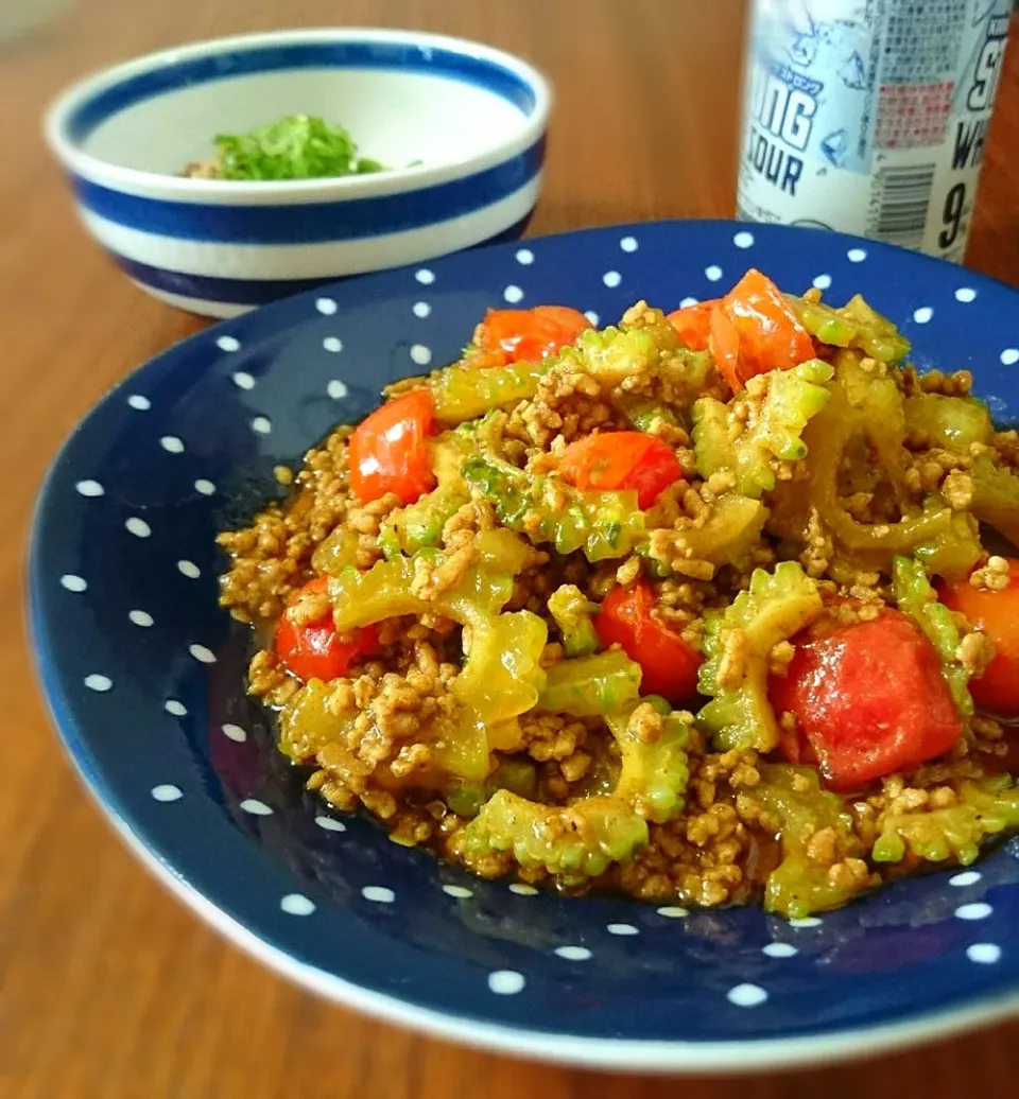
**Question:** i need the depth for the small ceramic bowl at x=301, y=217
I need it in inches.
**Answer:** 15.4 inches

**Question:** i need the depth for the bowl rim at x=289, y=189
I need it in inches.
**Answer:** 15.2 inches

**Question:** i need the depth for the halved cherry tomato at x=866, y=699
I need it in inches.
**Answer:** 11.6 inches

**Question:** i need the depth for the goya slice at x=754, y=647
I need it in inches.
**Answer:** 11.8 inches

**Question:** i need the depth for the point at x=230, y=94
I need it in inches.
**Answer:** 18.5 inches

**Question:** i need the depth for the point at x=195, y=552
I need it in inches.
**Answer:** 13.3 inches

